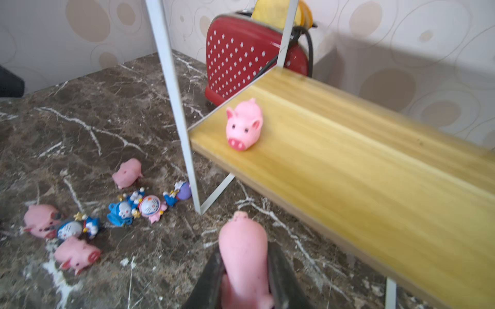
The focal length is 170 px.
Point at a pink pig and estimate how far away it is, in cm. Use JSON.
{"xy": [245, 122], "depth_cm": 14.4}
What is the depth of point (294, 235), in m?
0.28
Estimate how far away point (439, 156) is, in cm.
18.0
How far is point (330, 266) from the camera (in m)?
0.25
